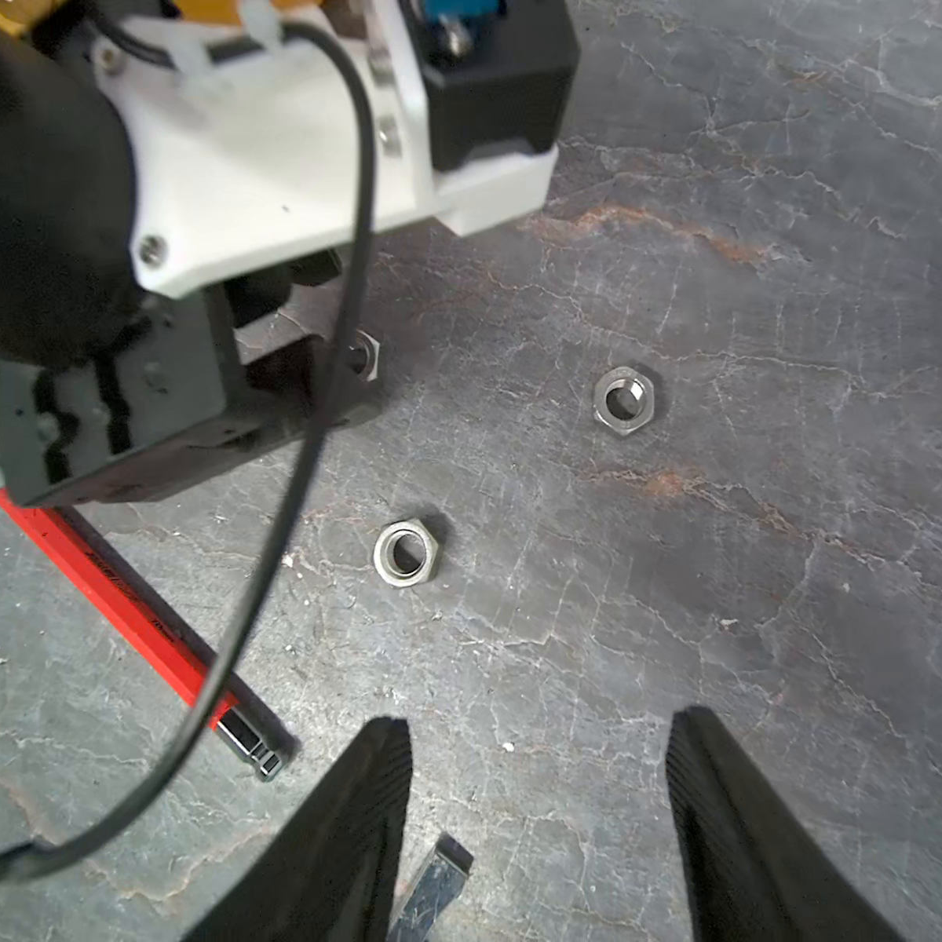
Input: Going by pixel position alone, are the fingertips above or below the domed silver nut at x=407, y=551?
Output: below
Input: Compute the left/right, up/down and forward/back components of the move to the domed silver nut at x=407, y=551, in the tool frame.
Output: left: 0.055 metres / down: 0.038 metres / forward: 0.112 metres
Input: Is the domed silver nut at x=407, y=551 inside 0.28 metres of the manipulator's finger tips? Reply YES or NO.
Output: YES
